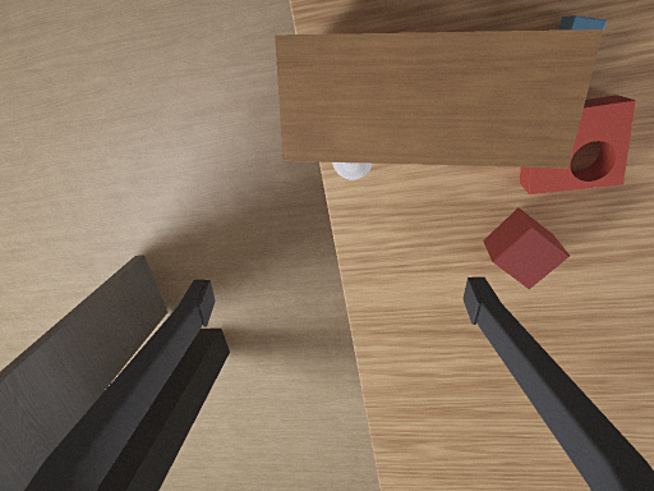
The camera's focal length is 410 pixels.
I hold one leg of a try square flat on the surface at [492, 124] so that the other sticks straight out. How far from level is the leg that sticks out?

90 deg.

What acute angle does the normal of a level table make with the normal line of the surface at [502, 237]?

90 deg.

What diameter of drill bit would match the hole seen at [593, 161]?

0.039 m.

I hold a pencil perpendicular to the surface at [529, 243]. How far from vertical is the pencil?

0 deg.

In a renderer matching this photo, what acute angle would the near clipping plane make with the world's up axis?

62 deg.

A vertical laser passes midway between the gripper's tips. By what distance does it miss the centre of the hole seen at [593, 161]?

0.209 m.

